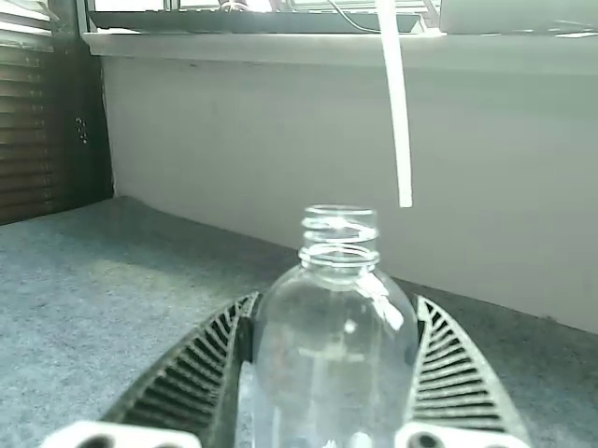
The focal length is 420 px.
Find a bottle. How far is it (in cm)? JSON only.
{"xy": [334, 324], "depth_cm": 10.6}
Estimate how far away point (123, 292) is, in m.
0.454
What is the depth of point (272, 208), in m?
0.590
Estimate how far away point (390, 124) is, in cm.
47.3
